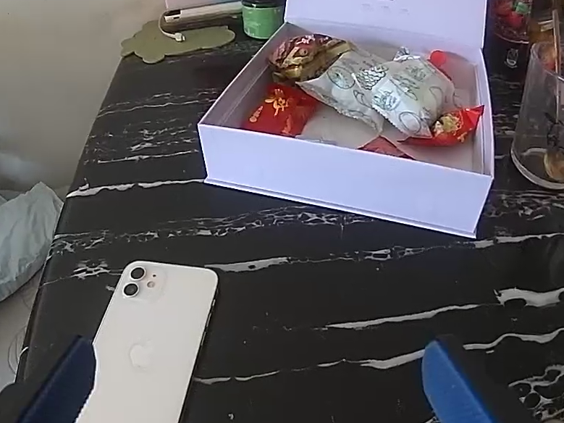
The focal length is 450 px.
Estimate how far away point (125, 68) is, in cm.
55.7
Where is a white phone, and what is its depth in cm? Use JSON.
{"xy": [151, 329], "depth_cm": 27.0}
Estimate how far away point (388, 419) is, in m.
0.22
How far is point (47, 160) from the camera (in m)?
0.85
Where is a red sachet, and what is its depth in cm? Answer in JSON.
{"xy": [284, 113], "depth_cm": 39.8}
